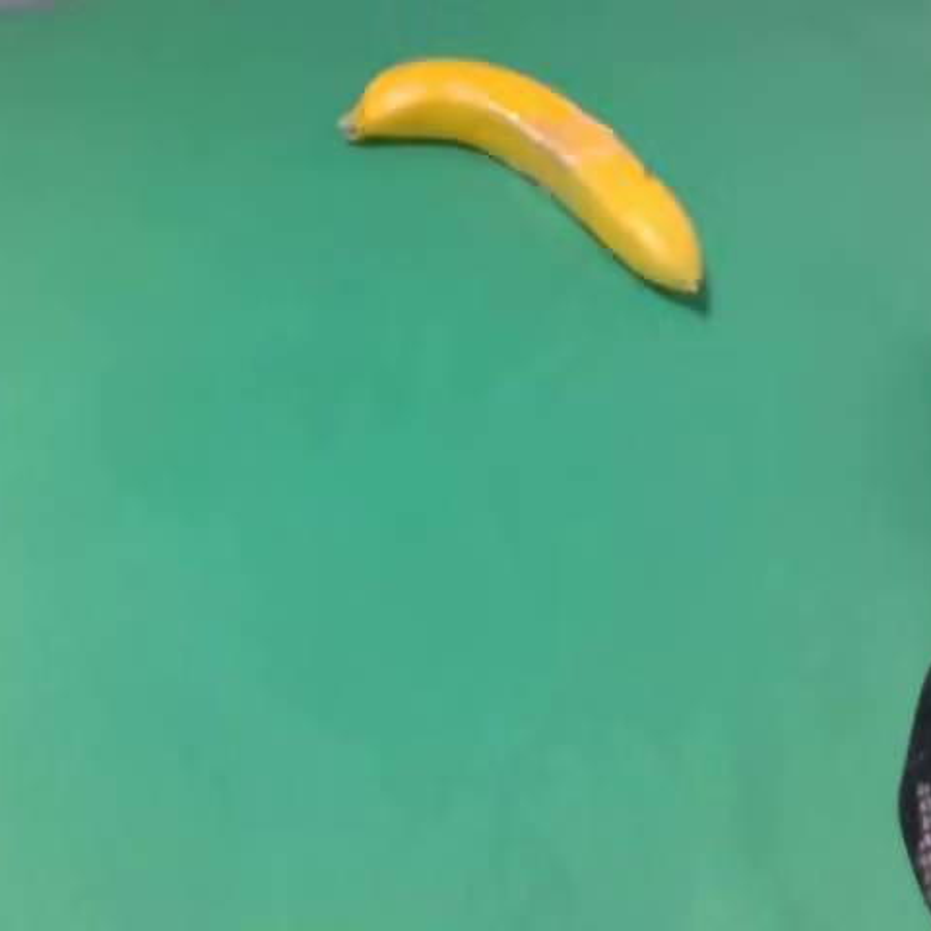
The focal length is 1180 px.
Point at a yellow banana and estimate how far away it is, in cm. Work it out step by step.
Pixel: (538, 158)
Endpoints: (375, 78), (698, 231)
Size in the image = sqrt((698 - 375)^2 + (231 - 78)^2) = 357 px
True size: about 16.8 cm
Distance from the camera = focal length * true size / size in the image = 1180 * 16.8 / 357 = 55.5 cm
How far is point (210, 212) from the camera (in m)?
0.533
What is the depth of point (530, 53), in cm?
61.4
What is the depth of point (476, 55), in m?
0.610
